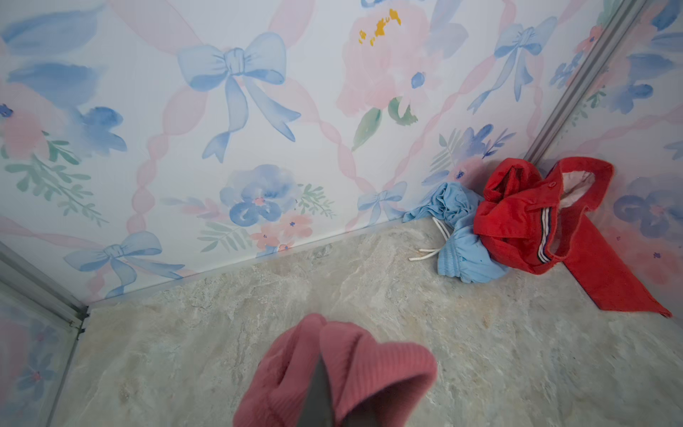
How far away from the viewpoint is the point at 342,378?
74 mm

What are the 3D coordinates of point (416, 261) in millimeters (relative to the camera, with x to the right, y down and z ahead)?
(192, 96, 575)

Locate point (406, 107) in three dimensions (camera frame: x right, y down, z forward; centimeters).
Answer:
(14.3, -21.0, 48.5)

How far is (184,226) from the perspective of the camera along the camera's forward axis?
1.520 ft

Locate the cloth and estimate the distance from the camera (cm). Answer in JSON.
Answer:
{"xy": [369, 369], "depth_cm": 7.2}

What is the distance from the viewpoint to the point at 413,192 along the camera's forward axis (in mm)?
659

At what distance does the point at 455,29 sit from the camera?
16.58 inches

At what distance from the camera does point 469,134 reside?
0.598 metres

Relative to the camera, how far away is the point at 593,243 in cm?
62.1

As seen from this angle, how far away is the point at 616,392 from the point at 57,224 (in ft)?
3.155

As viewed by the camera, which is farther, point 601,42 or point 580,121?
point 580,121

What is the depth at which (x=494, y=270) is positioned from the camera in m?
0.522

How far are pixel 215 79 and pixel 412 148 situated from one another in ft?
1.362

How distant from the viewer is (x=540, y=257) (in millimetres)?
441

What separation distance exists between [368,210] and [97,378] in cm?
59.3

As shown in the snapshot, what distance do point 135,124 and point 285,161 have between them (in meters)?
0.223

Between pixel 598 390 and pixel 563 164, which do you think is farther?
pixel 563 164

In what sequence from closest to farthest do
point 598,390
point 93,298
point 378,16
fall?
point 378,16
point 598,390
point 93,298
